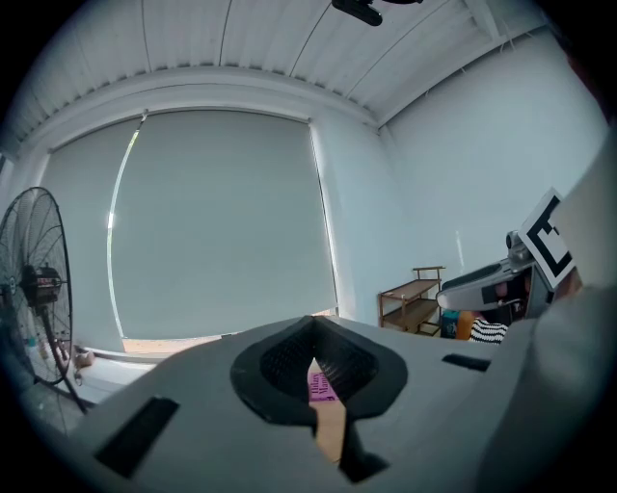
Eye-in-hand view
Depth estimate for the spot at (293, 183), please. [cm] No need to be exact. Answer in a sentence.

The spot at (293, 183) appears at a camera distance of 119 cm.

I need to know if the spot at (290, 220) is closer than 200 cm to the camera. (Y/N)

Y

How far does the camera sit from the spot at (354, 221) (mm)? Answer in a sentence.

The spot at (354, 221) appears at a camera distance of 1159 mm.

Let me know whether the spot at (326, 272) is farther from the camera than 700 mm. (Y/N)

Y

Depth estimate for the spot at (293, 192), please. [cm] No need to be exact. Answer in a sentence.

The spot at (293, 192) has a depth from the camera of 118 cm.

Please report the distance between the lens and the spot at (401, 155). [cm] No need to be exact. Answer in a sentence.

In this image, the depth of the spot at (401, 155) is roughly 149 cm.

